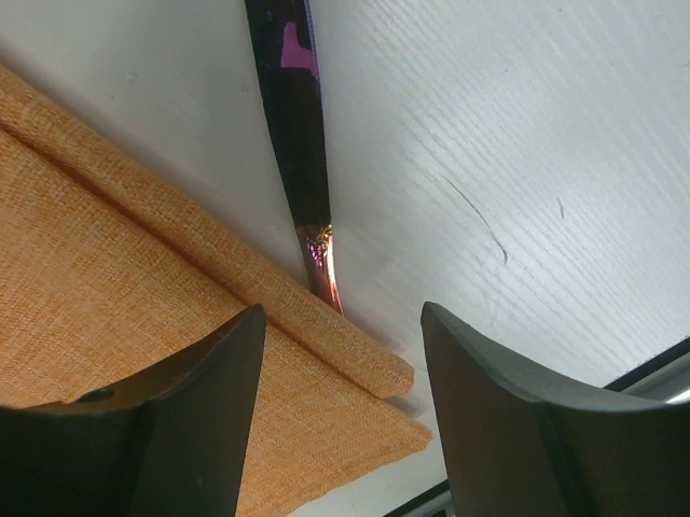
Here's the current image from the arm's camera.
**Depth reading at pixel (449, 98), in inches? Return JSON.**
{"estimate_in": 5.9}

**Estimate how far from the lens pixel (272, 455) is. Answer in inches. Return JSON.**
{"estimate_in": 9.1}

**Compute the depth of pixel (234, 21) in camera coordinates. Answer in inches. Return JSON.**
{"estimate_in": 5.2}

